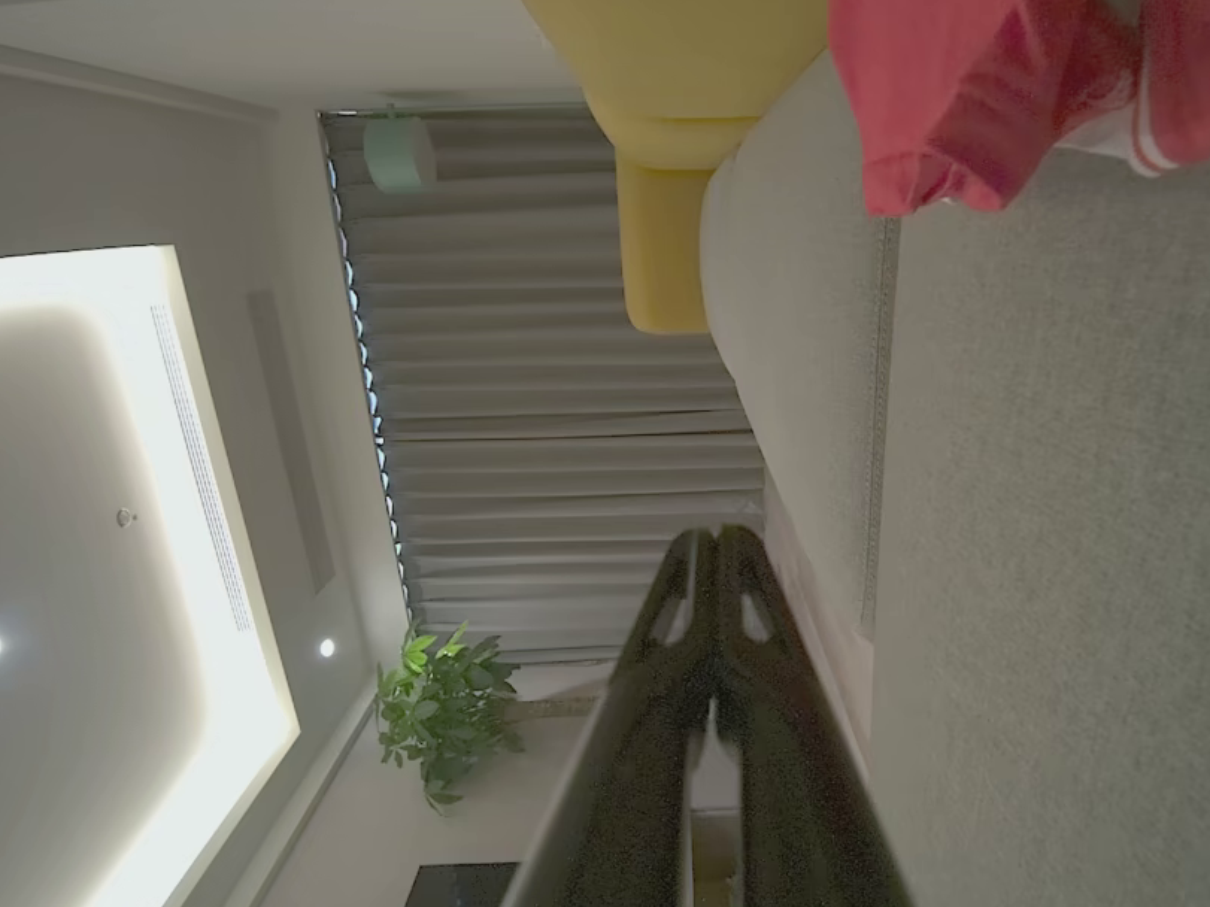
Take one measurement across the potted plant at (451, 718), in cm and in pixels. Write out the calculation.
True span ≈ 50.3 cm
Opposite edges: (377, 726), (505, 713)
Span in pixels = √((505 − 377)² + (726 − 713)²) = 129 px
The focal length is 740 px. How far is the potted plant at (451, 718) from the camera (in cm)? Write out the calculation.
Depth = focal length × true span / span in pixels = 740 × 50.3 / 129 = 288.5 cm
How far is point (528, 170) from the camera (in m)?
2.568
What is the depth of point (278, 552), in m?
2.726
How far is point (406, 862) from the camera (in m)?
2.665
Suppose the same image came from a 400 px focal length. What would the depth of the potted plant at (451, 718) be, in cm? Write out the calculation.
Depth = focal length × true span / span in pixels = 400 × 50.3 / 129 = 156.0 cm
